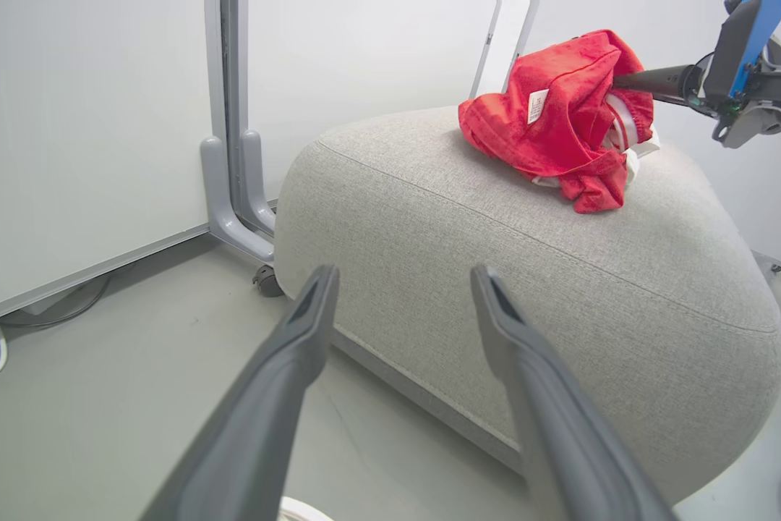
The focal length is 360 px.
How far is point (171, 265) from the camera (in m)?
0.66
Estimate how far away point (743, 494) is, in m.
0.50
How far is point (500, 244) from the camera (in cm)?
32.4
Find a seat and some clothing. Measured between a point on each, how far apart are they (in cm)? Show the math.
Seat: pixel (533, 290), depth ~ 31.2 cm
Clothing: pixel (561, 123), depth ~ 31.6 cm
Gap in the image plane ~ 15.2 cm
Depth gap = 31.6 - 31.2 = 0.4 cm
Distance = sqrt(gap in the image plane**2 + depth gap**2) = sqrt(15.2**2 + 0.4**2) = 15.2 cm
